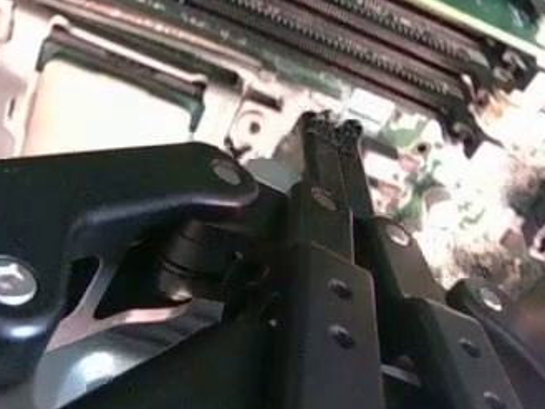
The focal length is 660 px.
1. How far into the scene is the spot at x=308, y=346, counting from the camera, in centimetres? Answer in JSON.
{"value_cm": 7.8}
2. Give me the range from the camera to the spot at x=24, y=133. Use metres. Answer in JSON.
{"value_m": 0.174}
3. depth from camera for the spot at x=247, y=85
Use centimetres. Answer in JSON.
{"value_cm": 16.6}
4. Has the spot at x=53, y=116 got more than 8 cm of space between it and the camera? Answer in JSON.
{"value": true}
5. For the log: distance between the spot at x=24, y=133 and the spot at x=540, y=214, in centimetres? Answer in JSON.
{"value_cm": 14.1}
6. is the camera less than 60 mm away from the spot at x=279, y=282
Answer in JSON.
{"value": false}
